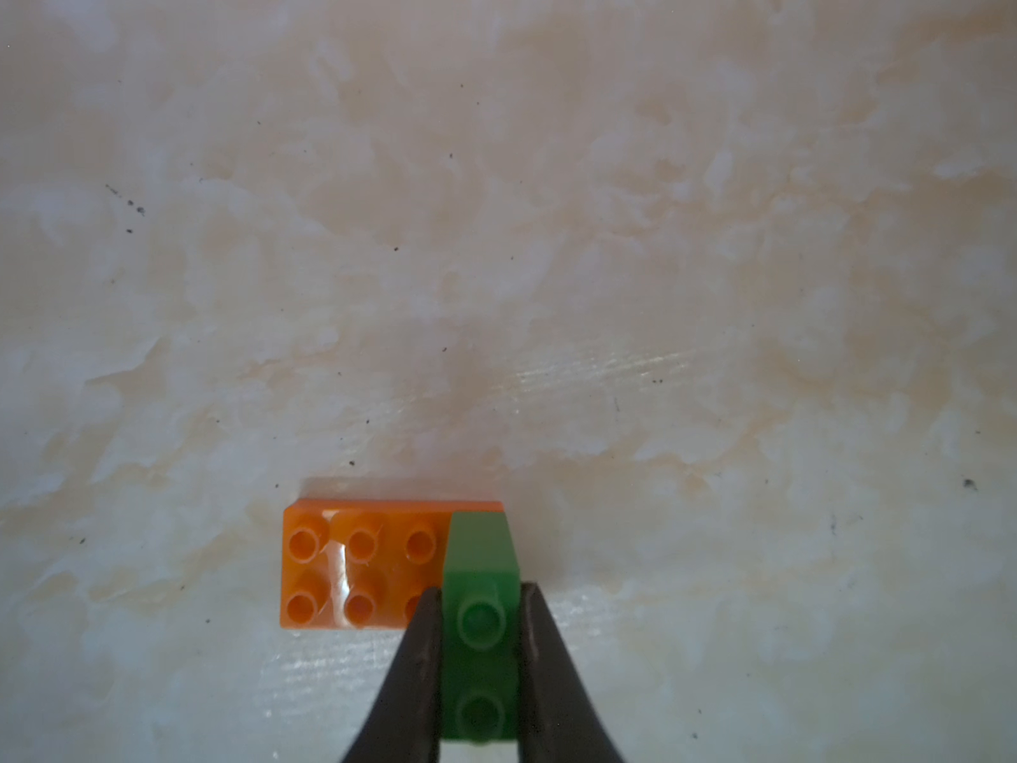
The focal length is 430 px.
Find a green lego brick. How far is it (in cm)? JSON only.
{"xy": [482, 563], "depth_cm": 8.3}
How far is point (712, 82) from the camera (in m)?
0.14
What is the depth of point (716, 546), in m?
0.14
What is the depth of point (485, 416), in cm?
13.6
